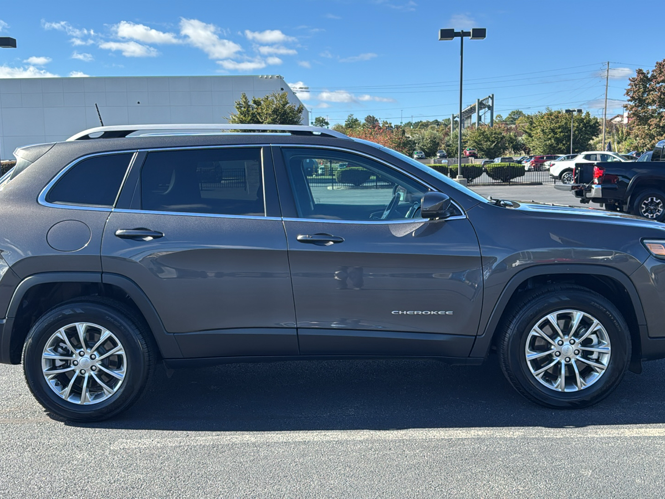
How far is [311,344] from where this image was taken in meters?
3.78

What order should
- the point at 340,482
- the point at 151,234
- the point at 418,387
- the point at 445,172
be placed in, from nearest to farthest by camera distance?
the point at 340,482 < the point at 151,234 < the point at 418,387 < the point at 445,172

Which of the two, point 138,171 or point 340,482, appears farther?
point 138,171

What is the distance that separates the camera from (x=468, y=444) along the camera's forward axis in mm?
3446

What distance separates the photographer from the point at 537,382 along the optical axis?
382 cm

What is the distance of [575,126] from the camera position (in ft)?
242

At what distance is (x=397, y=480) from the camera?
10.1 feet

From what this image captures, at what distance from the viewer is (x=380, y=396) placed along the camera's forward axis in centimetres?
420

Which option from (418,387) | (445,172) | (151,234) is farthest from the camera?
(445,172)

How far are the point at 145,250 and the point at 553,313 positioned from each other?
8.18ft

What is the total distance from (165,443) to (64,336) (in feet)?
2.95

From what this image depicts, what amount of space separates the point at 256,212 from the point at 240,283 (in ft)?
1.45

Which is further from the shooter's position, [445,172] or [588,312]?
[445,172]

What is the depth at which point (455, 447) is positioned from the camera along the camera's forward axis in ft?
11.2

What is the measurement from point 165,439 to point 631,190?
498 inches

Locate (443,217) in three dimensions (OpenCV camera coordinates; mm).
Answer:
(664, -191, 3713)

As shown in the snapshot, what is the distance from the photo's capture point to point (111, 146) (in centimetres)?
389

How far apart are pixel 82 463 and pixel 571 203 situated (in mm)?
20748

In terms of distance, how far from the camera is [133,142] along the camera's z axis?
3.89 m

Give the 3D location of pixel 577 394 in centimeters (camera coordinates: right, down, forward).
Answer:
(152, 90, 383)

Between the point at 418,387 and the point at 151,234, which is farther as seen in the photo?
the point at 418,387

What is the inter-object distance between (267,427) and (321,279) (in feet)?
3.12

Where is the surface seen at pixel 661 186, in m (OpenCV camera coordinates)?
(7.29, -1.39, 13.65)
